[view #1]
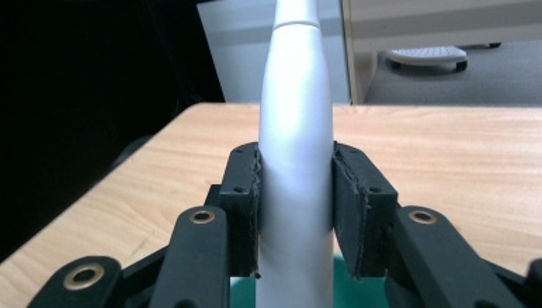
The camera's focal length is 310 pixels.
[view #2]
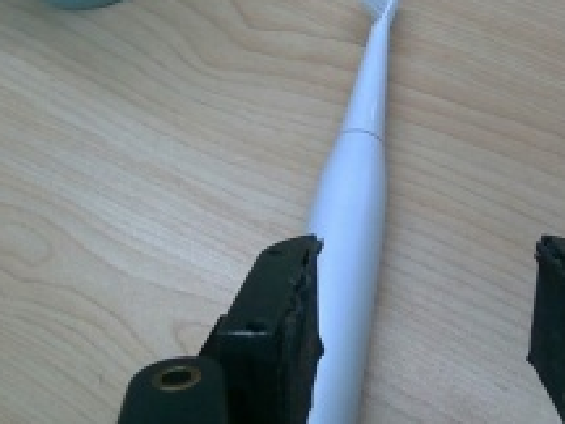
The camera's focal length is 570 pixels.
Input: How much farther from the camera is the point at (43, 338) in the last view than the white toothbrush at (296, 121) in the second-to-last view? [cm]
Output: 9.8 cm
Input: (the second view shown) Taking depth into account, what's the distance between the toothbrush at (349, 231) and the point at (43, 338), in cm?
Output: 10.2 cm
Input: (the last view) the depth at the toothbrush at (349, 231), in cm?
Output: 16.9 cm
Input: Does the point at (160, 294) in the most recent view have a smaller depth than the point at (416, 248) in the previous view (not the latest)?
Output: Nope
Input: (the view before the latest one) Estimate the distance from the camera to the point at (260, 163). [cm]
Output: 9.4 cm
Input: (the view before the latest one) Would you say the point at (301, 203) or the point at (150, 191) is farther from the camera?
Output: The point at (150, 191)
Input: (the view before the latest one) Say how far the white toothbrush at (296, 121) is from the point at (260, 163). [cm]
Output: 1.7 cm
